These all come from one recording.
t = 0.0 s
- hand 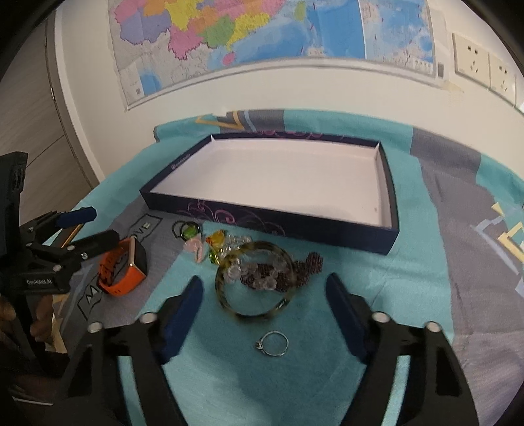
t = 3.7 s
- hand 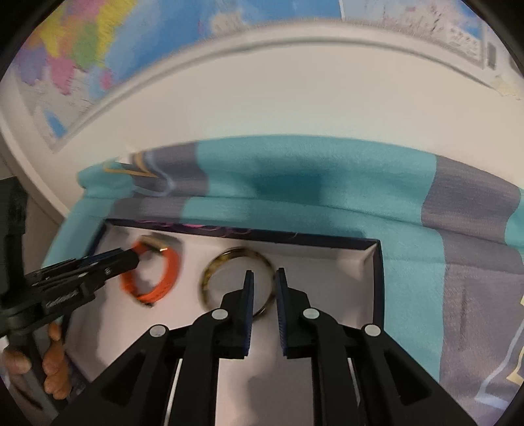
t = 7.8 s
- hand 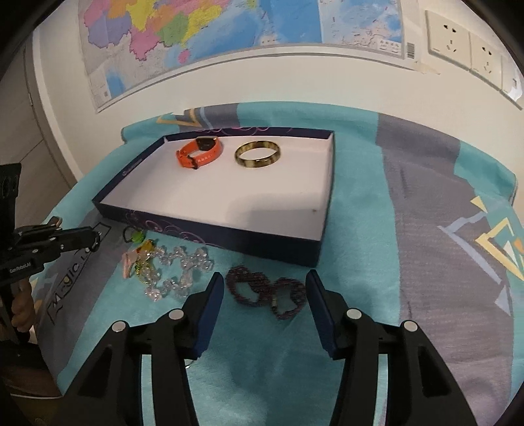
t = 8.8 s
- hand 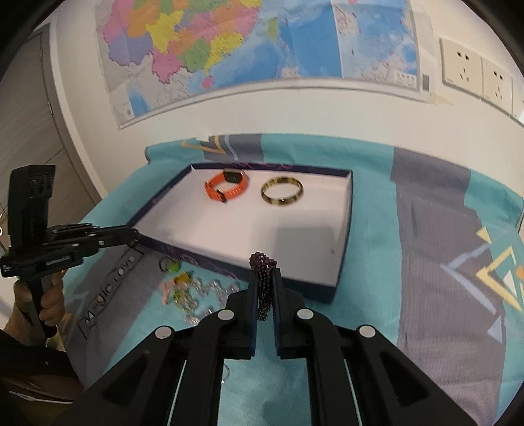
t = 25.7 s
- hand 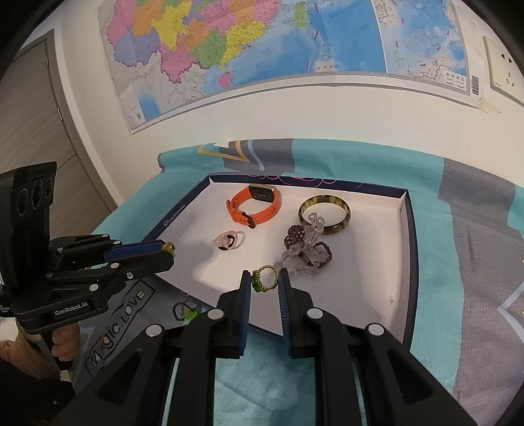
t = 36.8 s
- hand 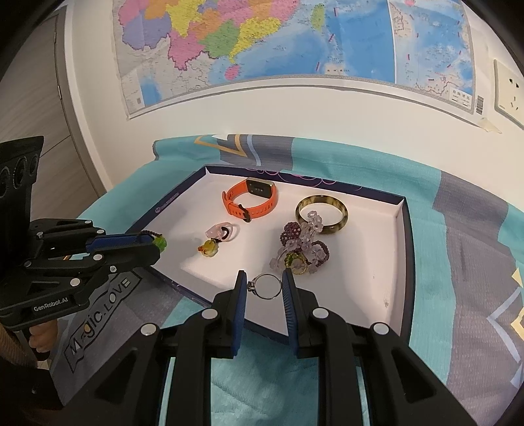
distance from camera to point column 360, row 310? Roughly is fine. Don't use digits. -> one hundred forty-three millimetres
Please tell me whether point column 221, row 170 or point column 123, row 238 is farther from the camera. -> point column 221, row 170
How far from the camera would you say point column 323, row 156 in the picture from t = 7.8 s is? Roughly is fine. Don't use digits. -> two hundred forty-six millimetres
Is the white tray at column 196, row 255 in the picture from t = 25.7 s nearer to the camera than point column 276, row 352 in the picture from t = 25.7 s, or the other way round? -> point column 276, row 352 in the picture from t = 25.7 s
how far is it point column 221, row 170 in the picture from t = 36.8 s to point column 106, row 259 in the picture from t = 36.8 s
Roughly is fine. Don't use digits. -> two hundred thirty-one millimetres
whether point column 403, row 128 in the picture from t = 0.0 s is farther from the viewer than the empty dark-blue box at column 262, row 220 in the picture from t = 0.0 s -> yes
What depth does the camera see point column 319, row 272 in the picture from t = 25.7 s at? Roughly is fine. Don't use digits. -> one hundred eighty millimetres
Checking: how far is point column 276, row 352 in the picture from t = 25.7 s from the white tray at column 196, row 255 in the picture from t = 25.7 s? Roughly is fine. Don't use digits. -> one hundred forty-six millimetres
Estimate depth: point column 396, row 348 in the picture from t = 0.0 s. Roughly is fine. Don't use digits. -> forty-nine millimetres
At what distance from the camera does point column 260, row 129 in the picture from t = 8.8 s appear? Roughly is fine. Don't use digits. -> three hundred eighty-six millimetres
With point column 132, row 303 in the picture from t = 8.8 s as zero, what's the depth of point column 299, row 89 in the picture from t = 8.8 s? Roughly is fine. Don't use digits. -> ninety-eight millimetres
